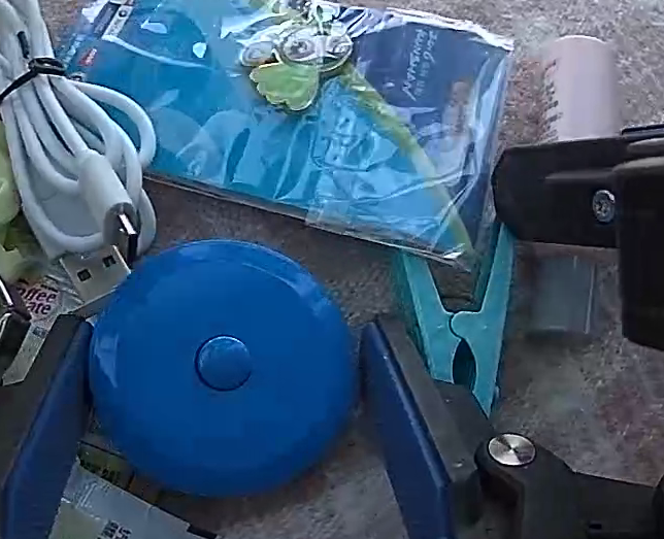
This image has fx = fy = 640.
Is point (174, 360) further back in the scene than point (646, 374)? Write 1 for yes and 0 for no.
0
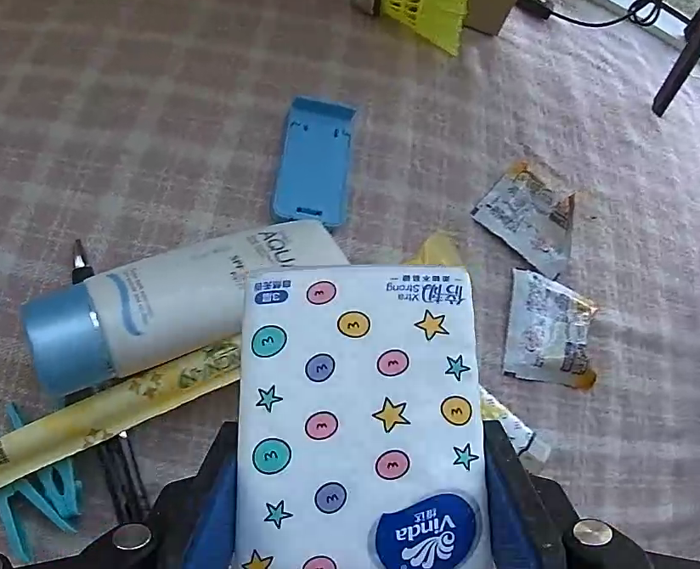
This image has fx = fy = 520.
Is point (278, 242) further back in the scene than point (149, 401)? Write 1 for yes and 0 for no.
1
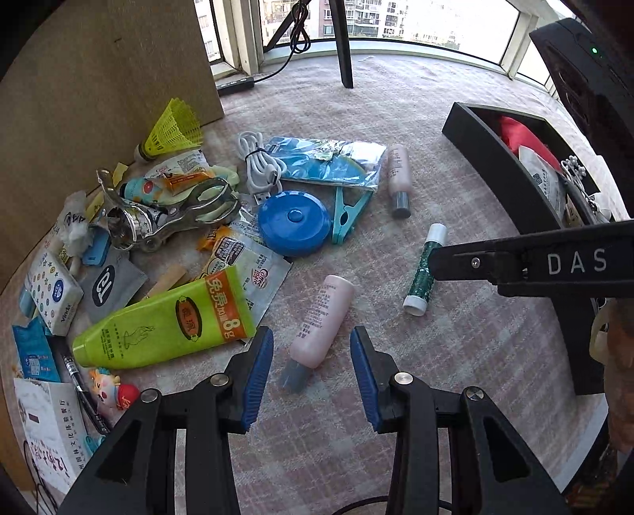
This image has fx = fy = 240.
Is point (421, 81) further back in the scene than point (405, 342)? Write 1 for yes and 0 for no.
1
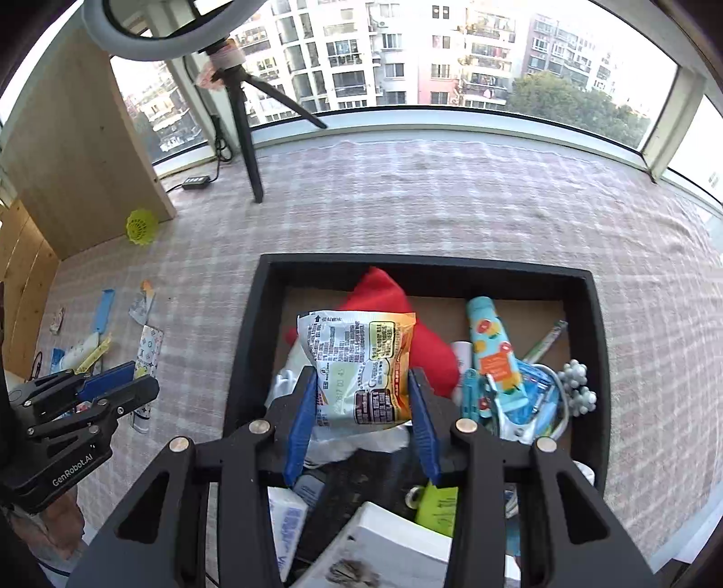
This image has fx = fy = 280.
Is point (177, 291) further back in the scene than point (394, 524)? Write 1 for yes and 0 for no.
1
